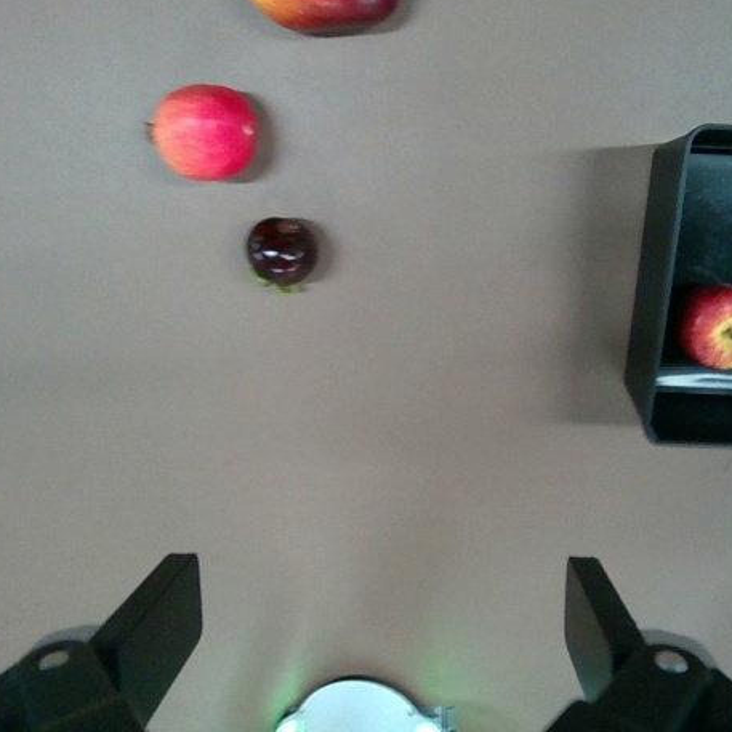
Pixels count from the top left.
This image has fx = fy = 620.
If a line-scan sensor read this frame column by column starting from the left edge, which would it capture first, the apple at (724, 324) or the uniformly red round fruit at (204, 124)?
The uniformly red round fruit

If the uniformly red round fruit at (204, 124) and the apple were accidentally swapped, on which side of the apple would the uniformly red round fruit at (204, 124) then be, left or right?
Right

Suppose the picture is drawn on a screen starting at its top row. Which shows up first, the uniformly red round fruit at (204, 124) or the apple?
The uniformly red round fruit

